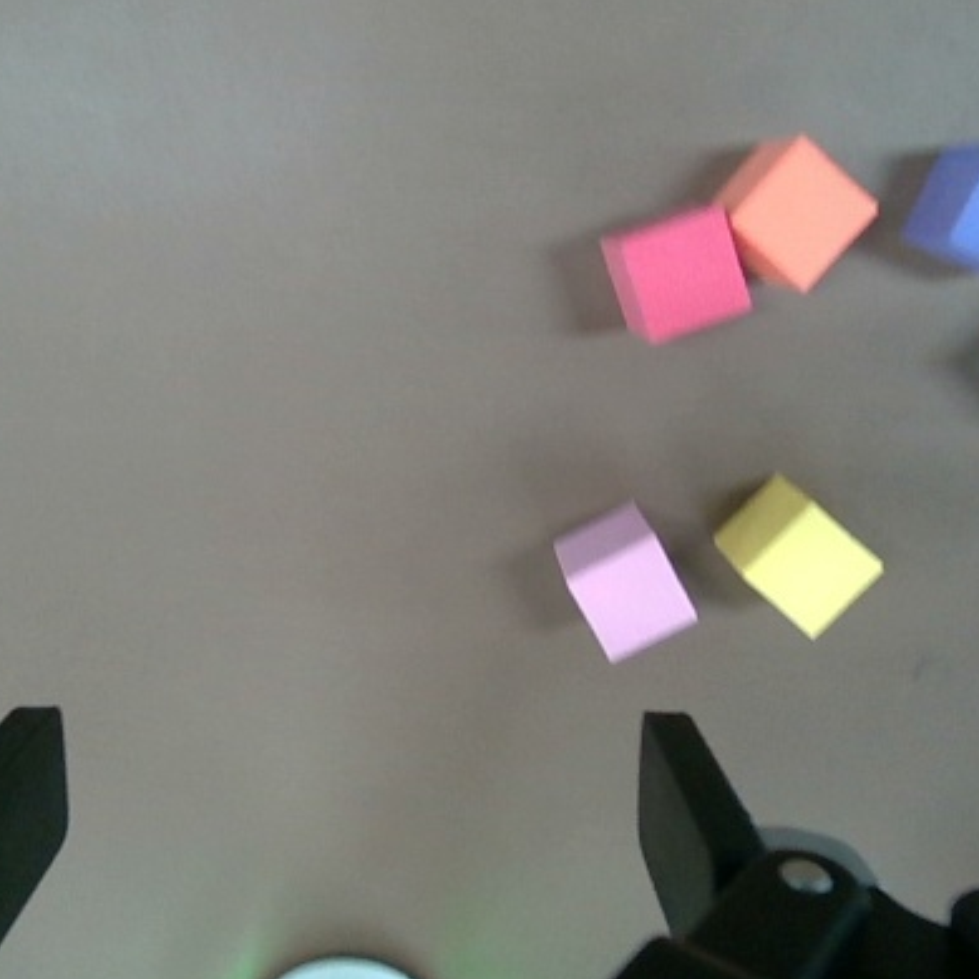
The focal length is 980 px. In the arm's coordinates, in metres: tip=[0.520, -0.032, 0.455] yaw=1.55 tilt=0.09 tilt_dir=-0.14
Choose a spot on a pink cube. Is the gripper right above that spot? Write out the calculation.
Pink cube: at (675, 268)
Spot straight below the gripper: (405, 364)
Error right in the picture ≈ 0.154 m
Error up in the picture ≈ 0.062 m
Picture right, in the arm's axes = (cos(yaw), sin(yaw)) = (cos(1.55), sin(1.55)) = (0.021, 1.000)
Picture up, in the arm's axes = (-sin(yaw), cos(yaw)) = (-1.000, 0.021)
Move = error right · picture right + error up · picture up = 0.154 · (0.021, 1.000) + 0.062 · (-1.000, 0.021) = (-0.059, 0.155) m
Target = tip + move = (0.520, -0.032) + (-0.059, 0.155) = (0.461, 0.123) m
Distance to move = √((-0.059)² + 0.155²) = 0.166 m
Lined up (within 0.02 m)? 0.166 ≥ 0.02, so no
